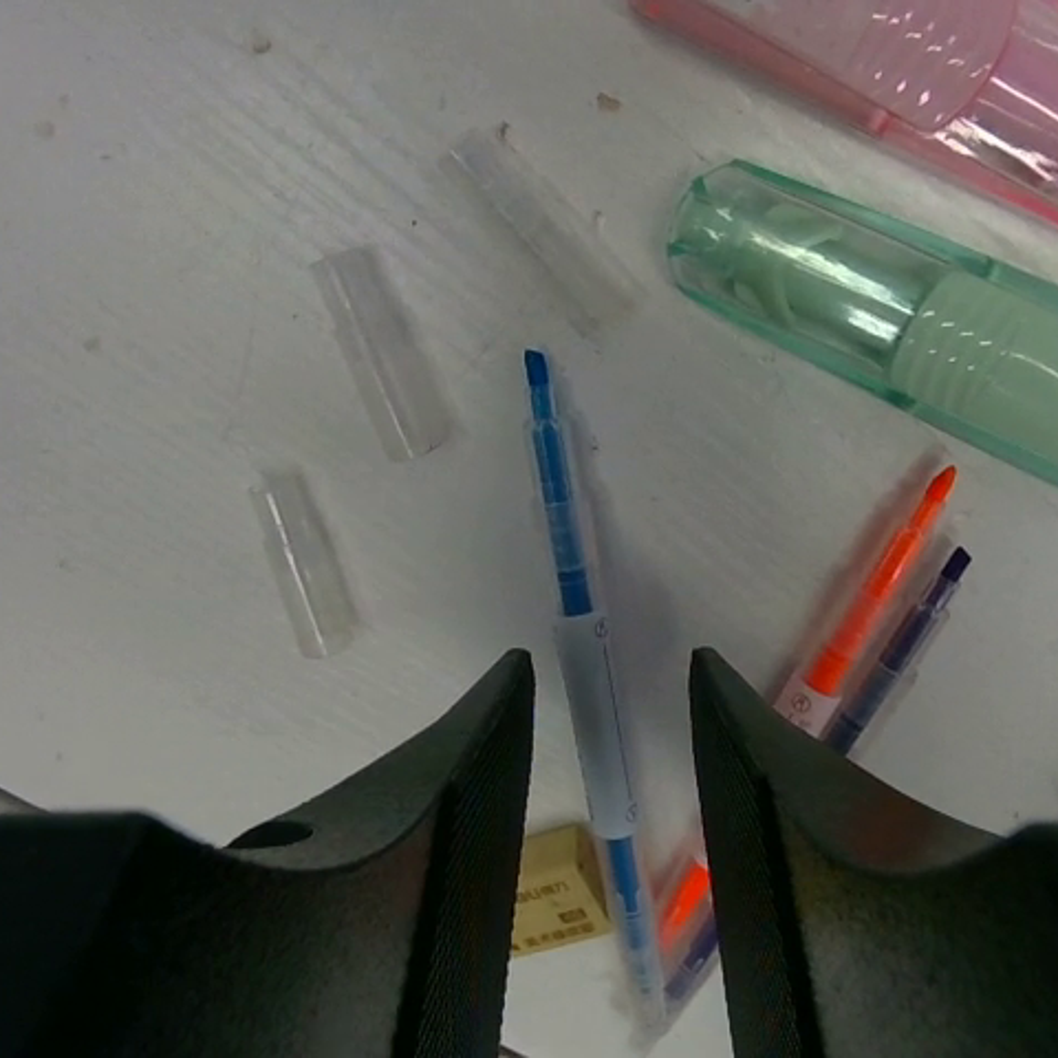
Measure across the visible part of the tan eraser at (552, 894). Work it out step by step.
True span: about 2.5 cm
Opposite edges: (539, 832), (563, 946)
Span in the image = sqrt((563 - 539)^2 + (946 - 832)^2) = 116 px
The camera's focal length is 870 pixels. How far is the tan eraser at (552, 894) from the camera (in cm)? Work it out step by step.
Depth = focal length * true span / span in the image = 870 * 2.5 / 116 = 18.8 cm
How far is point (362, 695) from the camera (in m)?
0.17
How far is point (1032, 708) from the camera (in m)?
0.17
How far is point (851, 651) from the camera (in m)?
0.16
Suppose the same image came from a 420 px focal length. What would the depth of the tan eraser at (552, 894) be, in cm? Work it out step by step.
Depth = focal length * true span / span in the image = 420 * 2.5 / 116 = 9.1 cm
